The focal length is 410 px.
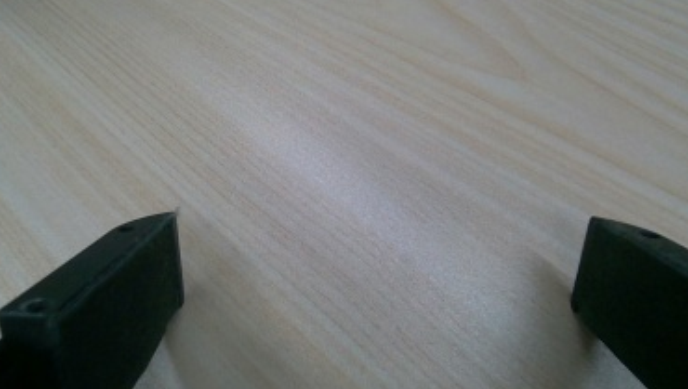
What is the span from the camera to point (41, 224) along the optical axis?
0.105m

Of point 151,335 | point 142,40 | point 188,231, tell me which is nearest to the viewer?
point 151,335

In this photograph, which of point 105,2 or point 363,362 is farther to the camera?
point 105,2

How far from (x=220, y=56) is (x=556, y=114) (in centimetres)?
10.8

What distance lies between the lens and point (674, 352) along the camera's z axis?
0.064 metres

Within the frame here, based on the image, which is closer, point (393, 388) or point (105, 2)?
point (393, 388)

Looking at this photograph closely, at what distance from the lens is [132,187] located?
0.363 feet

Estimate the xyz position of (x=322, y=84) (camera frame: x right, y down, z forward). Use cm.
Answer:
(-0.7, -3.5, 12.8)

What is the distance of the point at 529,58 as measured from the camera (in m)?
0.135

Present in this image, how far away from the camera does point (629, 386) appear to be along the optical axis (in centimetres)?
9.0

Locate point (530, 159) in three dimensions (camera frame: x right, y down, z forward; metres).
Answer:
(0.053, -0.010, 0.117)

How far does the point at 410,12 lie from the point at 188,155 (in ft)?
0.300

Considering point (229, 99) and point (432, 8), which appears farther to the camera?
point (432, 8)

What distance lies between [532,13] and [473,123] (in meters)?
0.056

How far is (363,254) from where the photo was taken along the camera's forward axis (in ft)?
0.338

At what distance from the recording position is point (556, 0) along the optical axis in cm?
14.8

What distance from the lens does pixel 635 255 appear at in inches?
2.75

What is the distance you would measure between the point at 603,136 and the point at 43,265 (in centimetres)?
15.8

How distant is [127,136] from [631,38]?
16.8 centimetres

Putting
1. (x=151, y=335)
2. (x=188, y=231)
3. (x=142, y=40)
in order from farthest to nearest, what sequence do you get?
(x=142, y=40)
(x=188, y=231)
(x=151, y=335)

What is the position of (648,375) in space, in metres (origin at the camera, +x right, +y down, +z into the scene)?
(0.051, 0.030, 0.069)

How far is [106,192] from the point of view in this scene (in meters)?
0.110

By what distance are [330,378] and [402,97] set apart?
0.083 meters
